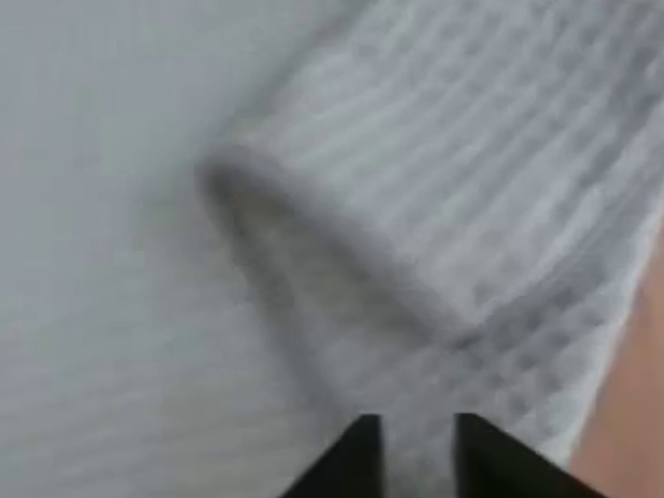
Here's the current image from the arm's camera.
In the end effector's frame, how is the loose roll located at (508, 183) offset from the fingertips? Right by 0.019 m, then up by 0.041 m, then forward by 0.035 m.
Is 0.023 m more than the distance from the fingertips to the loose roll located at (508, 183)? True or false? False.
